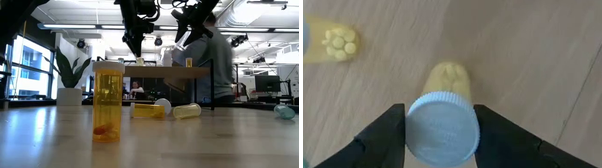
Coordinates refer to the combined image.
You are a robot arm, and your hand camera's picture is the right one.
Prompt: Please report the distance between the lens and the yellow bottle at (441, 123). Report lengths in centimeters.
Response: 9.2

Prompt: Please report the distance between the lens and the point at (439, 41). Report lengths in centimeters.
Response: 15.5

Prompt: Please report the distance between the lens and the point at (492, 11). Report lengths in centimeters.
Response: 15.1

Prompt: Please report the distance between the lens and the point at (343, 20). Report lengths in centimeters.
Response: 15.8

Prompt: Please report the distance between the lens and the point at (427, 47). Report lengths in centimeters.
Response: 15.6

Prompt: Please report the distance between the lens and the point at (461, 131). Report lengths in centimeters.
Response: 9.2

